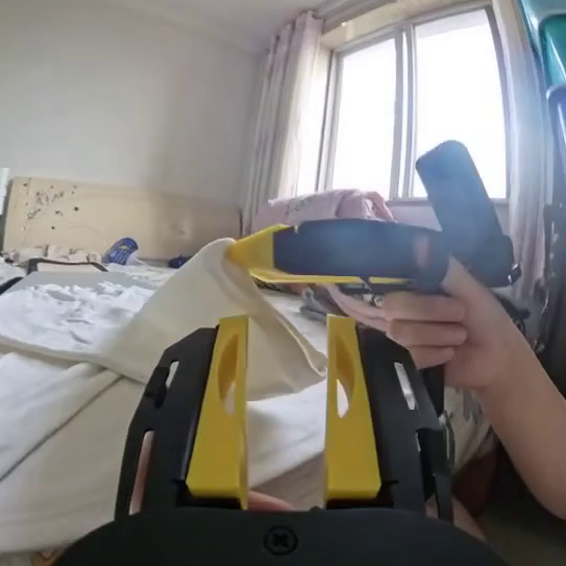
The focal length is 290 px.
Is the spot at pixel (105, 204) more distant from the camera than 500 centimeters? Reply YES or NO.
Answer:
NO.
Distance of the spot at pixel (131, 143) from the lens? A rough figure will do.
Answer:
226 centimeters.
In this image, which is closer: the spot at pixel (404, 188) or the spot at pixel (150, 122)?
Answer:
The spot at pixel (404, 188).
